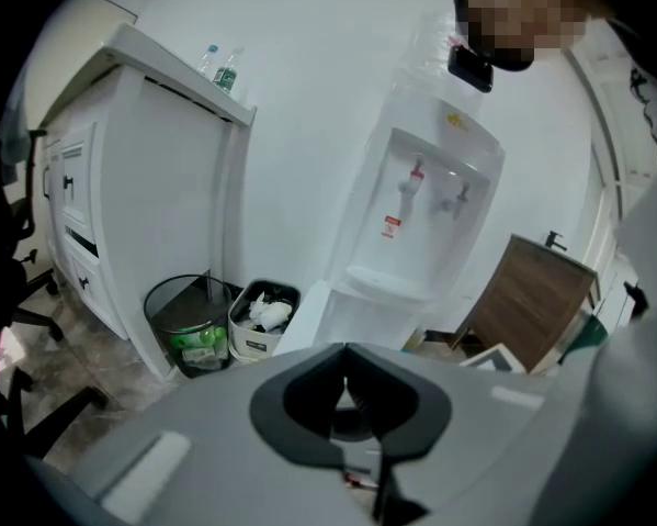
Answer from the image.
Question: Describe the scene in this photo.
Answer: A wide-angle view shows the corner of a room with white walls, with a black gripper in the foreground. A white water dispenser stands against the wall, with two waste bins beside it and a white cabinet to the left with plastic bottles on top. A brown wood-look cabinet is on the right, and part of a person with a blurred face is at the top.

Question: Next: the dispenser near (425, 221) or the spot at pixel (475, 277), which is closer to the camera?
Answer: dispenser near (425, 221)

Question: distance camera the spot at pixel (474, 196)
[cm] Just the number.
Answer: 26.1

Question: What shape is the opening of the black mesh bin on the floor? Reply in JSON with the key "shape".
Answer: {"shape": "round"}

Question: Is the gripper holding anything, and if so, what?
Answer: Nothing that can be seen

